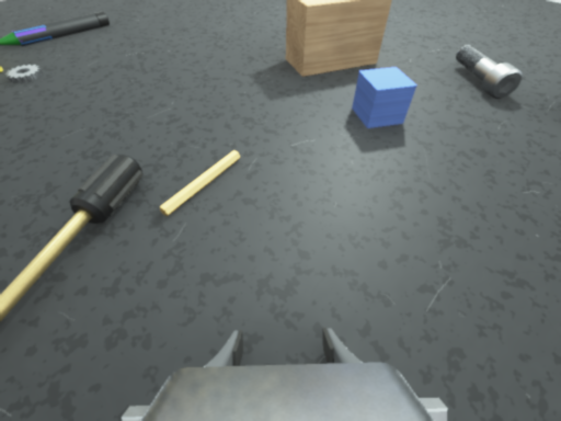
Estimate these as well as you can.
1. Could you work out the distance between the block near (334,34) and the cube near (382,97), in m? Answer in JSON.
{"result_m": 0.122}
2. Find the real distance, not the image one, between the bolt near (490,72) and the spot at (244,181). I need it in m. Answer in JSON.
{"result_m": 0.287}
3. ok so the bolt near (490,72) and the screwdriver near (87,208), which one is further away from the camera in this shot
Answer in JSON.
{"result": "bolt"}
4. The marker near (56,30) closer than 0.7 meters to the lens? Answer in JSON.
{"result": true}
